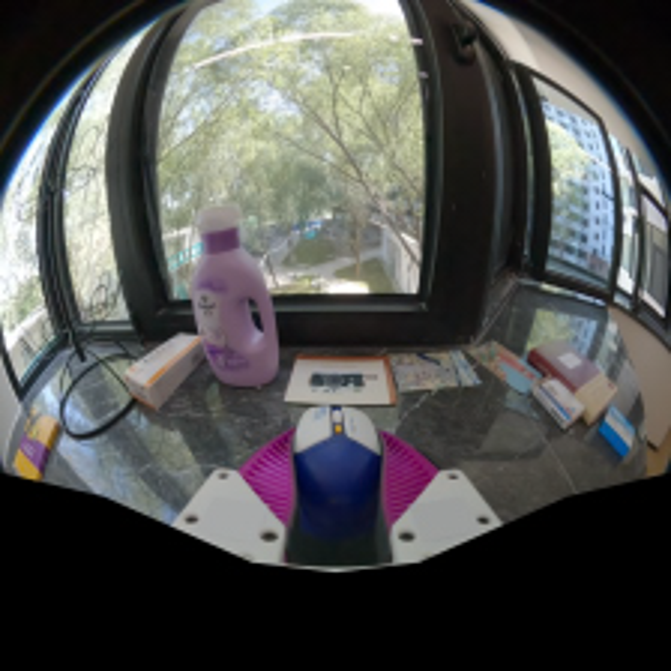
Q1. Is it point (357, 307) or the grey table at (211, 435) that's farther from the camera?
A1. point (357, 307)

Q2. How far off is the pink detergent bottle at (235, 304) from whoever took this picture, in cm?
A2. 33.0 cm

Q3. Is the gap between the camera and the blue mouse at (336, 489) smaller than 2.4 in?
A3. no

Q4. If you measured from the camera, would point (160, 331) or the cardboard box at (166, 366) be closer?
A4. the cardboard box at (166, 366)

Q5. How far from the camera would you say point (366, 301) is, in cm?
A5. 46.5 cm

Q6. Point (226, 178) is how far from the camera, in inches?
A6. 15.3 in

